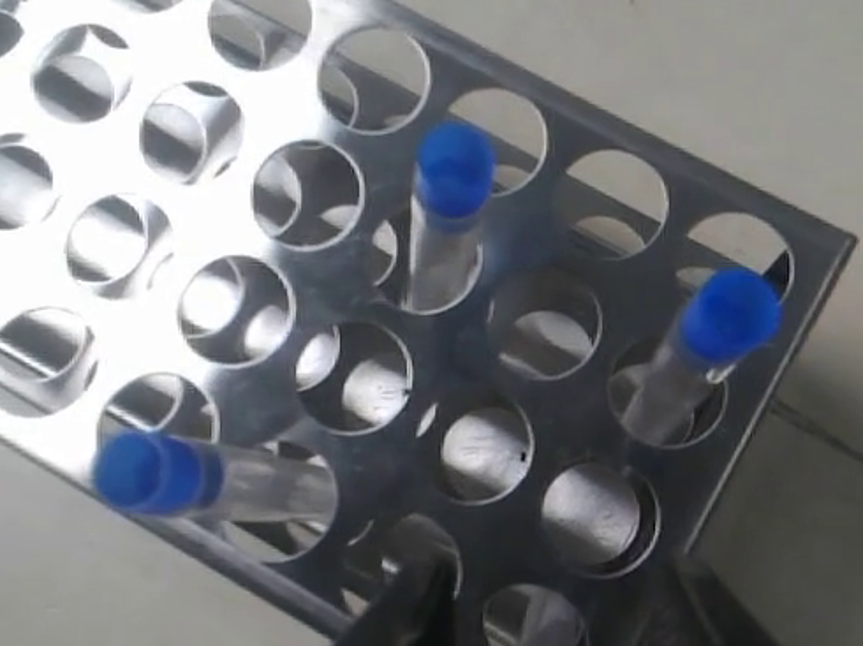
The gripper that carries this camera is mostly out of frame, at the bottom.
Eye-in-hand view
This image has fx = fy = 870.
Input: What is the distance between the camera and the rack @ (807, 257)? Round it. Tell me briefly.
Output: About 16 centimeters.
Input: Left or right: where is the rack @ (807, 257) relative to the jaws? Tell me briefly.
Output: Right for the rack @ (807, 257).
Input: Left or right: which way must the jaws travel to line up with the others @ (154, 474)? Tell me briefly.
Output: The others @ (154, 474)? left.
Input: Estimate the distance between the camera and the others @ (154, 474). Round it. Answer in a sentence.
Output: The depth is 12 centimeters.
